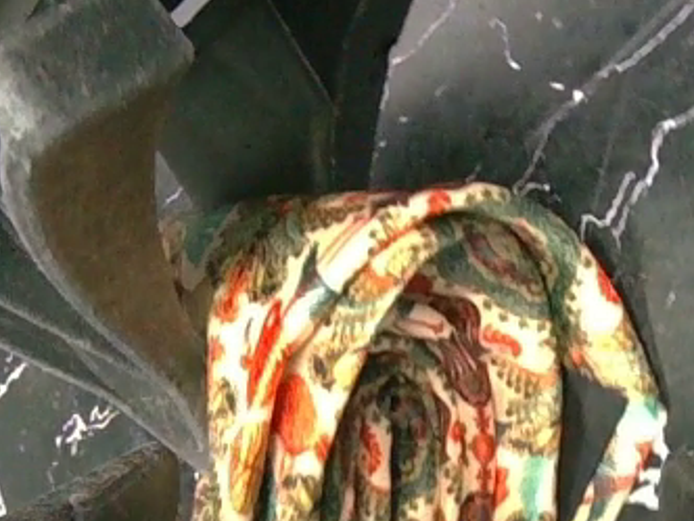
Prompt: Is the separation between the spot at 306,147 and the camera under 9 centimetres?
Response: No

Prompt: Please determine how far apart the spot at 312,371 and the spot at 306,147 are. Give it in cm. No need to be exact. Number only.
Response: 5

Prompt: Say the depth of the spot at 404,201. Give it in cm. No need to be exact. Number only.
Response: 14

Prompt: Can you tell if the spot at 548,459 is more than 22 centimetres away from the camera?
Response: No

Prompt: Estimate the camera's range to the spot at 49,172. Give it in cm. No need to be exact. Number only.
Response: 10

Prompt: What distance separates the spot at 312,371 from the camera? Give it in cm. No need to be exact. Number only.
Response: 14

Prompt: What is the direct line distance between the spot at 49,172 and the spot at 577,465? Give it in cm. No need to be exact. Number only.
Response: 11

